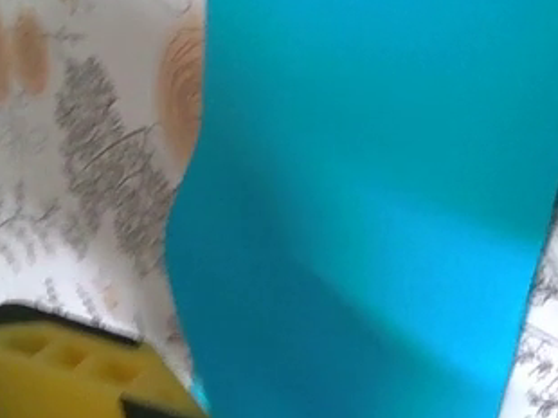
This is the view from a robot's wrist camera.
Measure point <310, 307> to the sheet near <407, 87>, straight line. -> 0.058 m.
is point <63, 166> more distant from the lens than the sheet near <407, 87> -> Yes.
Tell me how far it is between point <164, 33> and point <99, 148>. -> 0.056 m.
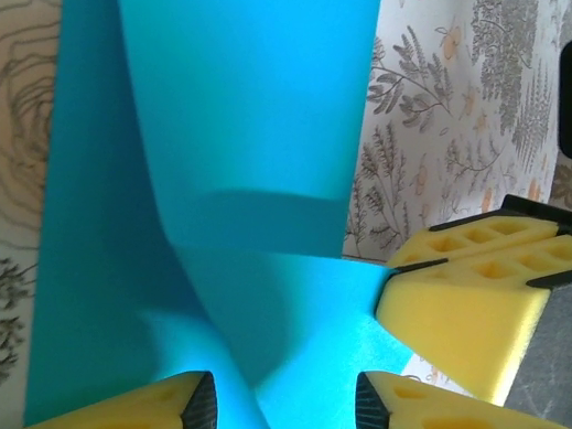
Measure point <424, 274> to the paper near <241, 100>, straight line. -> 0.067 m.
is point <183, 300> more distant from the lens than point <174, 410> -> Yes.
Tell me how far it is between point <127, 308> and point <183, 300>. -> 0.014 m.
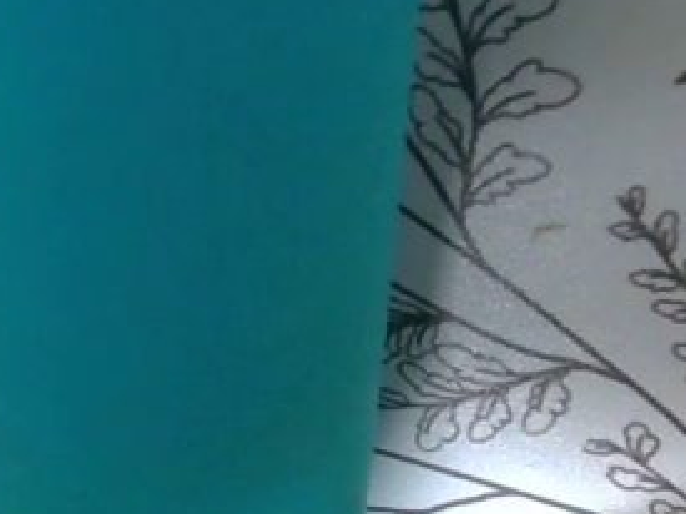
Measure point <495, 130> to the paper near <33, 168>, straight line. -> 0.031 m.
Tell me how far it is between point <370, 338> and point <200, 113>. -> 0.022 m.
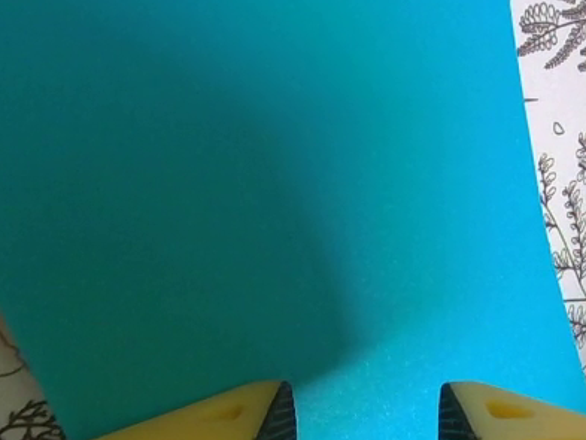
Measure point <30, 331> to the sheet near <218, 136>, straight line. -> 0.034 m.
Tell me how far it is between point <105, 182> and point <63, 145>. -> 0.007 m.
